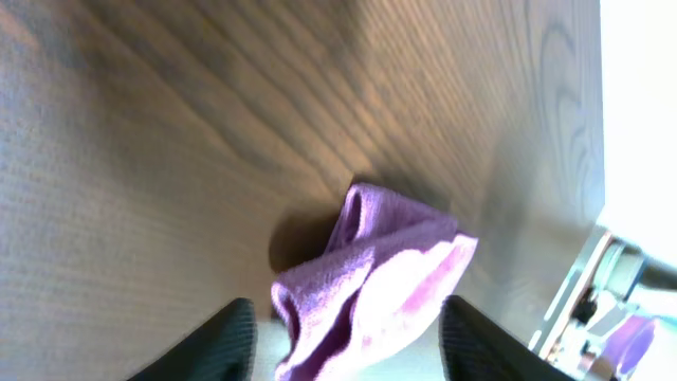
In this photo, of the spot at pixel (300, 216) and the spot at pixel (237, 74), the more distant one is the spot at pixel (300, 216).
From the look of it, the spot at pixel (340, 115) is 19.5 cm from the camera.
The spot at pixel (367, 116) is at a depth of 21.0 cm.
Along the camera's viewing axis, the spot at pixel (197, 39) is 13.3 cm out.
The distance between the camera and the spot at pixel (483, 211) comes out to 38.3 cm.
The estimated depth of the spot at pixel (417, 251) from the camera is 22.1 cm.
